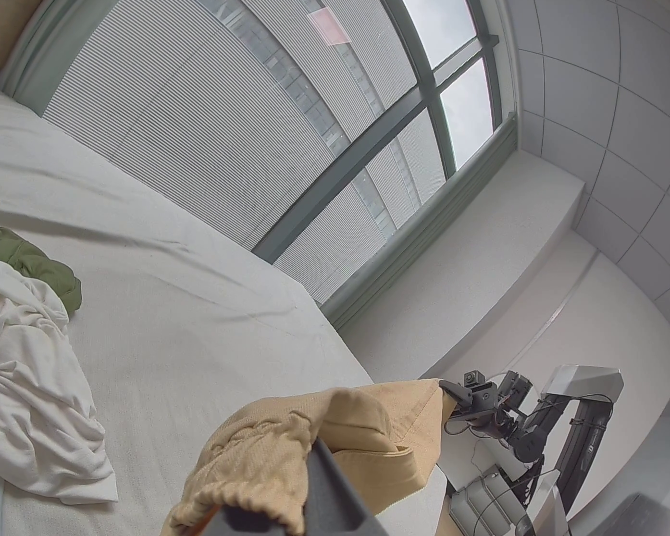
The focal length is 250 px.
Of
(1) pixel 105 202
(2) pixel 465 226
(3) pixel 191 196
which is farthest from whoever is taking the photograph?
(2) pixel 465 226

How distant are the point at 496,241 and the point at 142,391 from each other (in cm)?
247.5

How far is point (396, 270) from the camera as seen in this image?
2180 mm

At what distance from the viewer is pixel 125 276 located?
13.93 inches

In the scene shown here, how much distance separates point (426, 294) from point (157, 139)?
6.985 ft

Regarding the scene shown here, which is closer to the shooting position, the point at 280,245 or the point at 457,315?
the point at 280,245

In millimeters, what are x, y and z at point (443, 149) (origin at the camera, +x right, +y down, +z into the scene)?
(923, -995, 1980)

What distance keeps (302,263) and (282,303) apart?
0.72 m

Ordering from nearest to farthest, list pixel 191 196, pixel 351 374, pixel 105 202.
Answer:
pixel 105 202
pixel 351 374
pixel 191 196

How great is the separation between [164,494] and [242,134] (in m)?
1.37

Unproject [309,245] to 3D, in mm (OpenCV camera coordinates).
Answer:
(-165, -152, 1660)

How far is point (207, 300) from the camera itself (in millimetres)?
539

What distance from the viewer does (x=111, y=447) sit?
5.67 inches

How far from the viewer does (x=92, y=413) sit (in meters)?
0.14

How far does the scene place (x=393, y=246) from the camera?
2.00 m

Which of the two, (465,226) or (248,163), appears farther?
(465,226)

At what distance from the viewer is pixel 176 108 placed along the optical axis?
877 millimetres

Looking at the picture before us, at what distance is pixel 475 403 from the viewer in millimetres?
369

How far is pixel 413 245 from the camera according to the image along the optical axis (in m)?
2.12

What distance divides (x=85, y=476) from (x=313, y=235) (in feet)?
5.23

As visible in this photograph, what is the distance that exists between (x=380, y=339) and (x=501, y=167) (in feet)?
6.83

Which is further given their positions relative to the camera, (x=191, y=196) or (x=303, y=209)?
(x=303, y=209)

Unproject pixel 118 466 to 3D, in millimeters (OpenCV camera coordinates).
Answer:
(-205, 190, 135)
